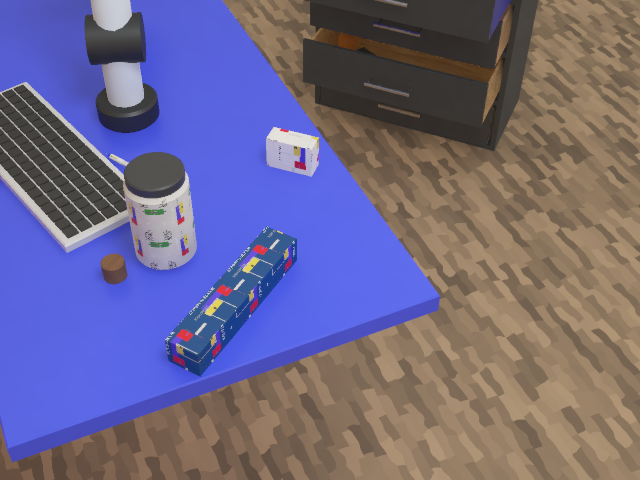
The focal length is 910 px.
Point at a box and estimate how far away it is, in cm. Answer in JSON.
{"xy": [231, 301], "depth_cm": 104.3}
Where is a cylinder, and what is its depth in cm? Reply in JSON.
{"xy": [113, 268], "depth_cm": 109.6}
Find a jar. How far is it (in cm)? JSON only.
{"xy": [160, 210], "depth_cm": 105.5}
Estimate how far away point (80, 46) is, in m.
1.488
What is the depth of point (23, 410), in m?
0.982
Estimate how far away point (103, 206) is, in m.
1.189
